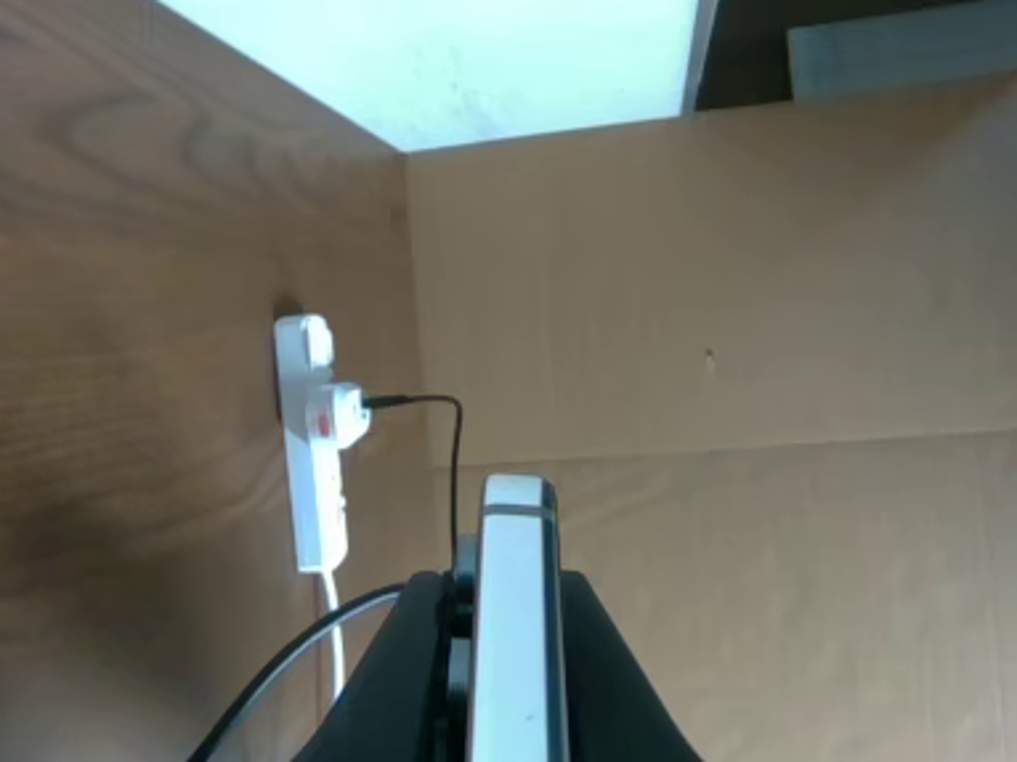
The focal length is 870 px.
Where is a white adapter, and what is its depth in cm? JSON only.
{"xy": [322, 407], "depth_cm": 67.0}
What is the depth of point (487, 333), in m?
1.097
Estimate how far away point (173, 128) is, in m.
0.568
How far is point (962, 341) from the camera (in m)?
0.976
